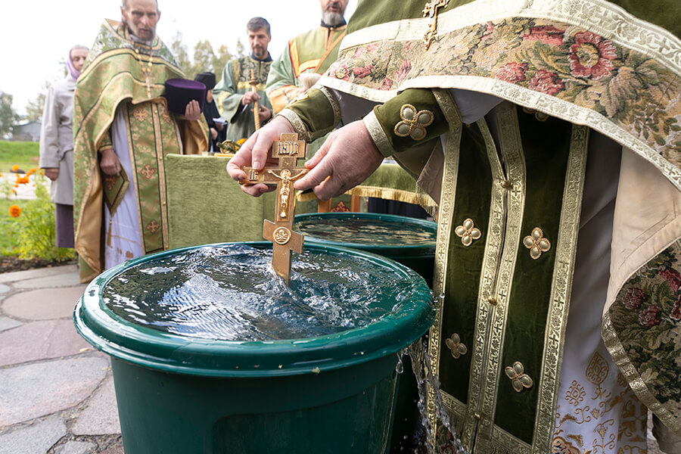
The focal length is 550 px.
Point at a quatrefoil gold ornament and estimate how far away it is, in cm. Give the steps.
Location: (413, 122)
Edges: (393, 130), (433, 114)
Apparent size = sqrt((433 - 393)^2 + (130 - 114)^2) = 43 px
Actual size: about 6.9 cm
Distance from the camera = focal length * actual size / apparent size = 550 * 6.9 / 43 = 88.3 cm
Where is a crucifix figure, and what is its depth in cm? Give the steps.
Location: (283, 200)
Edges: (281, 135), (281, 277)
Apparent size = 277 - 135 = 142 px
Actual size: about 25.0 cm
Distance from the camera = focal length * actual size / apparent size = 550 * 25.0 / 142 = 96.8 cm
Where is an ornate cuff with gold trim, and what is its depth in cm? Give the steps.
Location: (410, 119)
Edges: (372, 136), (452, 101)
Apparent size = sqrt((452 - 372)^2 + (136 - 101)^2) = 87 px
Actual size: about 14.1 cm
Distance from the camera = focal length * actual size / apparent size = 550 * 14.1 / 87 = 89.1 cm
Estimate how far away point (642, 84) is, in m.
0.771
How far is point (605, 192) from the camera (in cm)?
95.7
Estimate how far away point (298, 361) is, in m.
0.707
